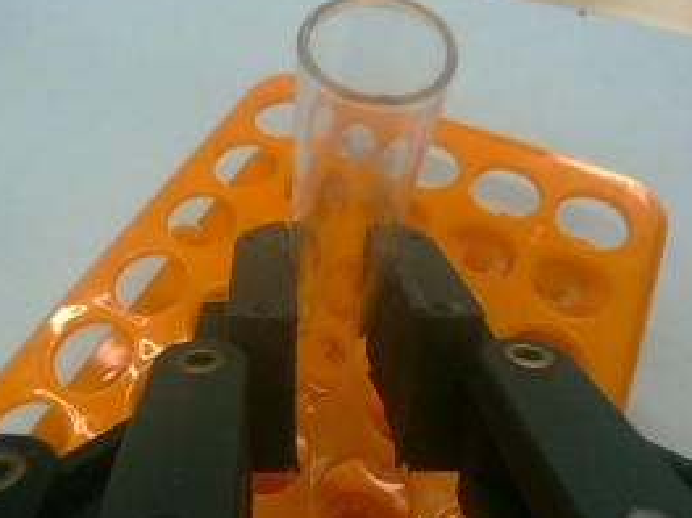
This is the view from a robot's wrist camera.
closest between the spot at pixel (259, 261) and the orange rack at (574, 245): the spot at pixel (259, 261)
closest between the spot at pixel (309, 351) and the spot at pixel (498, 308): the spot at pixel (309, 351)
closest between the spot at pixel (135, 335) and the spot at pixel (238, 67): the spot at pixel (135, 335)
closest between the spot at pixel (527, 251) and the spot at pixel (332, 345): the spot at pixel (332, 345)
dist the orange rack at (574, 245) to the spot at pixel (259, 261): 0.089m
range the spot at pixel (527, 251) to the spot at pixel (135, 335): 0.096m
